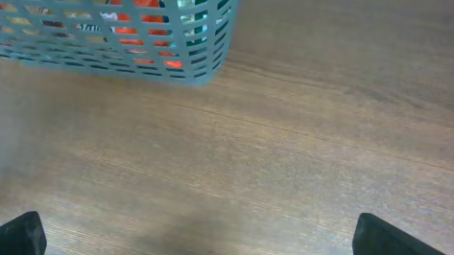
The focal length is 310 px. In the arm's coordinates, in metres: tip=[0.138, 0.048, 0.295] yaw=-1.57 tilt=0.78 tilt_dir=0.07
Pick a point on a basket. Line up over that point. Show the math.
Basket: at (105, 8)
Where the gripper would land: (218, 226)
Gap right in the image ≈ -0.089 m
Gap up in the image ≈ 0.171 m
Image right, in the arm's axes = (cos(yaw), sin(yaw)) = (cos(-1.57), sin(-1.57)) = (0.001, -1.000)
Image up, in the arm's axes = (-sin(yaw), cos(yaw)) = (1.000, 0.001)
Move = gap right × image right + gap up × image up = -0.089 × (0.001, -1.000) + 0.171 × (1.000, 0.001) = (0.171, 0.089) m
Target = tip + move = (0.138, 0.048) + (0.171, 0.089) = (0.309, 0.137) m
Distance to move = √(0.171² + 0.089²) = 0.193 m
Already lined up (within 0.02 m)? 0.193 ≥ 0.02, so no
